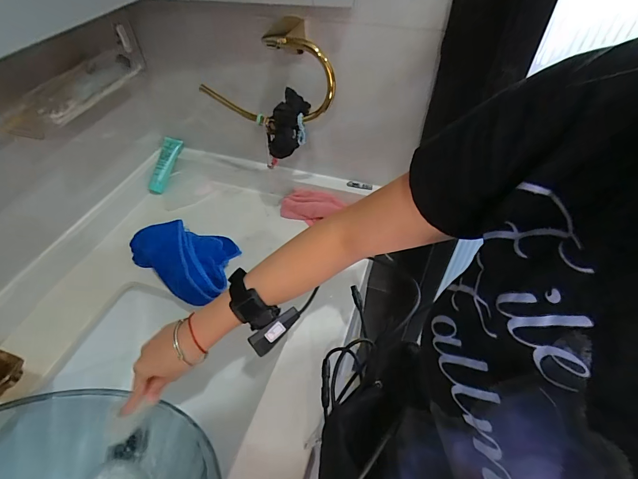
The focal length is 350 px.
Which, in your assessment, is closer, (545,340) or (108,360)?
(545,340)

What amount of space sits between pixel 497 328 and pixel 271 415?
0.34 m

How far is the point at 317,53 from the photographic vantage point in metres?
0.48

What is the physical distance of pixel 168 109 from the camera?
2.198ft

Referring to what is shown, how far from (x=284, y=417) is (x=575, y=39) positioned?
2.598 ft

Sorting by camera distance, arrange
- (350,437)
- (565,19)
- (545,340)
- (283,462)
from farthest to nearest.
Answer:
(565,19) > (283,462) > (350,437) > (545,340)

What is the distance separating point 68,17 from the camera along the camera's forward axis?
49.6 centimetres

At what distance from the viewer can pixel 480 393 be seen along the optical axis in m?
0.20

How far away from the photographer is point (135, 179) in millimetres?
716

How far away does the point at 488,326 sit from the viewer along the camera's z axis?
0.669ft

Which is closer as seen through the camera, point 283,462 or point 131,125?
point 283,462

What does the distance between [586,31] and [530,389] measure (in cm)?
72.4

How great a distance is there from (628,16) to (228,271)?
32.36 inches

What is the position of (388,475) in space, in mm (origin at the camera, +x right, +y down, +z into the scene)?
(62, 211, 311)

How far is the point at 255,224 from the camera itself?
2.238 ft

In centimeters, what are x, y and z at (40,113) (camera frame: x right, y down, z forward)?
(-35.9, -16.2, 44.9)

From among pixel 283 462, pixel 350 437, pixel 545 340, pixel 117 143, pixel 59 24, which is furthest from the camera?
pixel 117 143

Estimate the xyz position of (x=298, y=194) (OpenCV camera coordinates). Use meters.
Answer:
(-0.041, -0.088, 0.681)

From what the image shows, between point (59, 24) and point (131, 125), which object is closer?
point (59, 24)

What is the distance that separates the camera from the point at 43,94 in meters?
0.44

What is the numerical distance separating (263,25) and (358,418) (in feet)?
1.73

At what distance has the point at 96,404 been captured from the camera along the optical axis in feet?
1.75

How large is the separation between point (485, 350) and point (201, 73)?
0.60m
